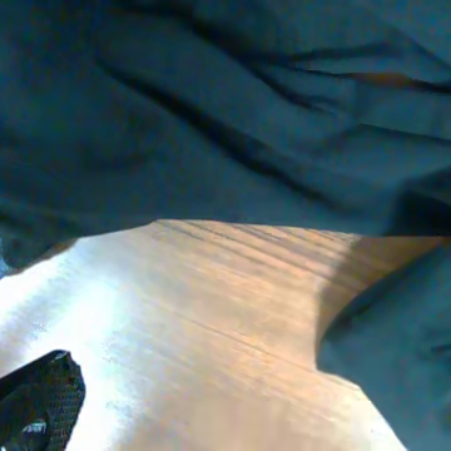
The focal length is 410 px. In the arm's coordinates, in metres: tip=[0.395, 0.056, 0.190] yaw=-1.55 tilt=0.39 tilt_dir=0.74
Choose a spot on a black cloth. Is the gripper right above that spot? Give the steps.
Black cloth: pixel (135, 112)
Spot straight below the gripper: (342, 236)
Offset right in the picture ≈ -0.150 m
Offset up in the picture ≈ 0.087 m
Picture right, in the arm's axes = (cos(yaw), sin(yaw)) = (cos(-1.55), sin(-1.55)) = (0.021, -1.000)
Picture up, in the arm's axes = (-sin(yaw), cos(yaw)) = (1.000, 0.021)
Move = offset right × picture right + offset up × picture up = -0.150 × (0.021, -1.000) + 0.087 × (1.000, 0.021) = (0.084, 0.152) m
New position = tip + move = (0.395, 0.056) + (0.084, 0.152) = (0.479, 0.208) m
Length of the move = √(0.084² + 0.152²) = 0.174 m
Lined up (within 0.02 m)? 0.174 ≥ 0.02, so no
